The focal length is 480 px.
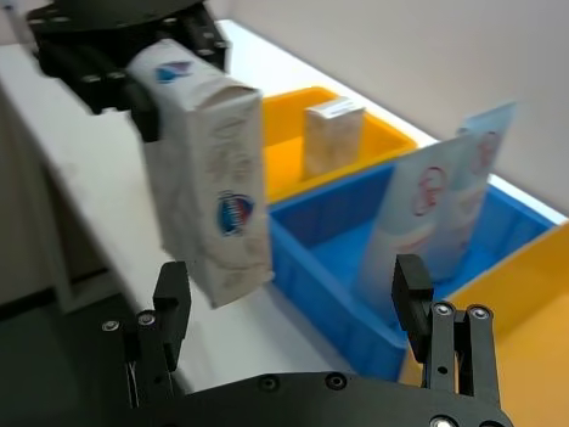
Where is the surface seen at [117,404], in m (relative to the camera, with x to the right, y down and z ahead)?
(-0.046, 0.053, 0.130)

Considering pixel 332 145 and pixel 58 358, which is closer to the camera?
pixel 332 145

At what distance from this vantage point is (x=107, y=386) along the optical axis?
13.8cm

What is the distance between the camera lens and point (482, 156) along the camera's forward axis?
39.7 cm

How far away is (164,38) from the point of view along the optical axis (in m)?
0.229

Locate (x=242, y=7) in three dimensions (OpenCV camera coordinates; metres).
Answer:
(-0.087, -0.422, 0.984)

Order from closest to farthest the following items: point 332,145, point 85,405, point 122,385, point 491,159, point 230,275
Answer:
point 122,385
point 230,275
point 491,159
point 332,145
point 85,405

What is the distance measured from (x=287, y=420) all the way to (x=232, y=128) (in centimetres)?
11.3

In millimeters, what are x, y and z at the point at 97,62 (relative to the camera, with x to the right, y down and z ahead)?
(-83, -67, 212)

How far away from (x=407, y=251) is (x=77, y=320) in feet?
3.569

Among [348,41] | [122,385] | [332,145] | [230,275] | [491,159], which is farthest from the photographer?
[348,41]

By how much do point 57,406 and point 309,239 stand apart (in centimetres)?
87.7

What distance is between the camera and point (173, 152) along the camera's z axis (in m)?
0.200

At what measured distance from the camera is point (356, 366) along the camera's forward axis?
38.4 centimetres

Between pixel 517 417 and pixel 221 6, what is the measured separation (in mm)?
947

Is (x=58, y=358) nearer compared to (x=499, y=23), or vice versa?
(x=499, y=23)

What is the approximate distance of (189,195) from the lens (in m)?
0.203

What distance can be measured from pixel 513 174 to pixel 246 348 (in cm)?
44.5

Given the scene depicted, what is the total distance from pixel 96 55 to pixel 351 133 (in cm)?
35.2

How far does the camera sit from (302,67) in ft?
2.873

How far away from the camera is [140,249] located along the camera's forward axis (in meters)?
0.495

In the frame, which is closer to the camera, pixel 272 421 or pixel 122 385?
pixel 272 421

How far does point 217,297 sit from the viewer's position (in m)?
0.227
